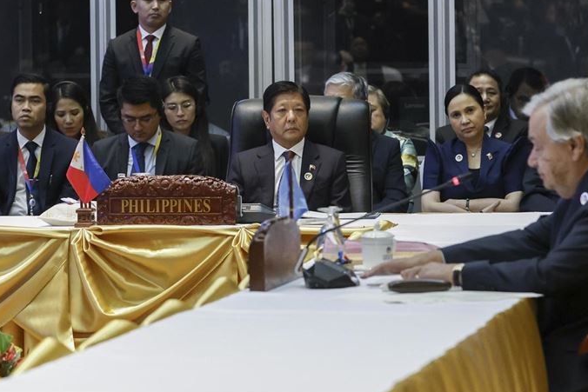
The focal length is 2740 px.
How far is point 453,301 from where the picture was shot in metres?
4.68

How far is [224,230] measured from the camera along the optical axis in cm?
738

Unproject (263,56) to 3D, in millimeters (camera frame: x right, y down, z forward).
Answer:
(-150, -701, 13703)

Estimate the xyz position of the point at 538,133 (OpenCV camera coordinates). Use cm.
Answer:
(46, -12, 513)

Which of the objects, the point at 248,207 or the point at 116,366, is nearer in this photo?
the point at 116,366

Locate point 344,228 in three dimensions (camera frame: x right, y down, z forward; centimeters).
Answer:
(14, 9, 754)

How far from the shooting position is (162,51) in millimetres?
12573

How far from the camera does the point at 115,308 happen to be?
24.7ft

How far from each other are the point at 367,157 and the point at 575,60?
423 centimetres

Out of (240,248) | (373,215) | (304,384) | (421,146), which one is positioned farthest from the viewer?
(421,146)

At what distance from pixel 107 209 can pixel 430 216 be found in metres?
0.95

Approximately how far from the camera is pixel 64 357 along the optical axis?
344 centimetres

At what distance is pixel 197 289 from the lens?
294 inches

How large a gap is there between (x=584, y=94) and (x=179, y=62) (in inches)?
299

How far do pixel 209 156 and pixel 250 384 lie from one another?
7636mm

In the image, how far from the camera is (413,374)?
128 inches

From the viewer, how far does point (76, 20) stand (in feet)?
45.7

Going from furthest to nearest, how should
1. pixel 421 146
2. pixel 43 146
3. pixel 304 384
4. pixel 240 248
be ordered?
pixel 421 146, pixel 43 146, pixel 240 248, pixel 304 384

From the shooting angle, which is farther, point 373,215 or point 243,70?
point 243,70

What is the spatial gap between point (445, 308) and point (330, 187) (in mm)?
4759

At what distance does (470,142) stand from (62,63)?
14.6 feet

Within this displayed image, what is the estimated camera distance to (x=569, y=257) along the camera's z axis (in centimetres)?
480
